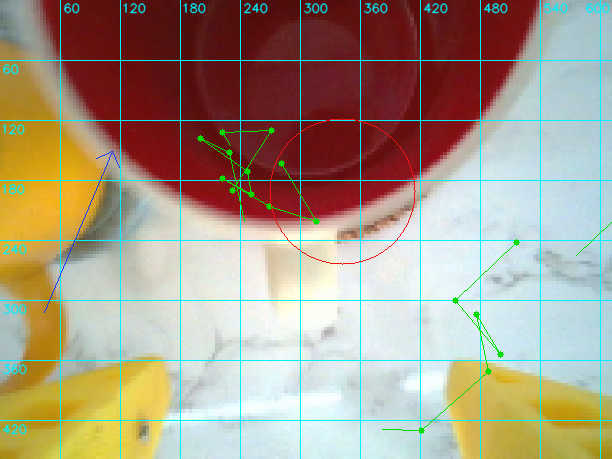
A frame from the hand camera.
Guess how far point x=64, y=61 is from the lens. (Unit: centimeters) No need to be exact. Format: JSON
{"result_cm": 6}
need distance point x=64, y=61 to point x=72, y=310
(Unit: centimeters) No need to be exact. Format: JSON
{"result_cm": 14}
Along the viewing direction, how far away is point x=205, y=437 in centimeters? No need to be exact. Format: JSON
{"result_cm": 18}
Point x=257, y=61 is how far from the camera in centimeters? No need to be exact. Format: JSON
{"result_cm": 14}
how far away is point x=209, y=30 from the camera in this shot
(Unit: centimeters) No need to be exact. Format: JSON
{"result_cm": 13}
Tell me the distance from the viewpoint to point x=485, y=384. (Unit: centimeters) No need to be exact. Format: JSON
{"result_cm": 8}
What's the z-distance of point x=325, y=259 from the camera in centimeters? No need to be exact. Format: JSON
{"result_cm": 8}
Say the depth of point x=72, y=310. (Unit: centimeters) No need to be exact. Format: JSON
{"result_cm": 17}
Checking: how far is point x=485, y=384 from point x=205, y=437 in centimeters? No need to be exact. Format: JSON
{"result_cm": 15}
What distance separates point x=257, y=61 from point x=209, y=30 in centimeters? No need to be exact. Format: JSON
{"result_cm": 2}
